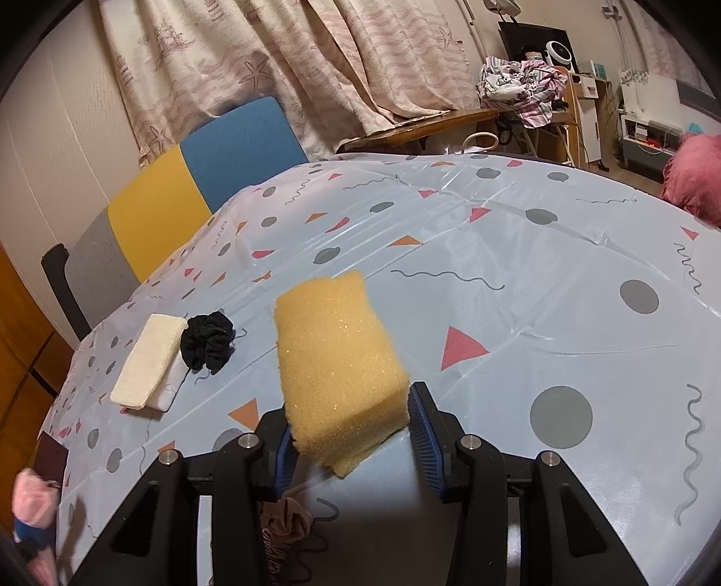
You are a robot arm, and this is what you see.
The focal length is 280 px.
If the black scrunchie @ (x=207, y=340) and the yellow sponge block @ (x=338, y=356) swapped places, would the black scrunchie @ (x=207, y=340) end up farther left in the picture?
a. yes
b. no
b
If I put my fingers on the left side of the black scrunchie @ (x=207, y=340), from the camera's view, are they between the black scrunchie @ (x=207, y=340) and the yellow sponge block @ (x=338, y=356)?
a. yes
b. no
b
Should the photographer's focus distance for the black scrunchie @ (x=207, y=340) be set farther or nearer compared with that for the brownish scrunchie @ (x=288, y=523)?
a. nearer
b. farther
b
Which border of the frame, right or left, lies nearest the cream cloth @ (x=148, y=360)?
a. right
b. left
b
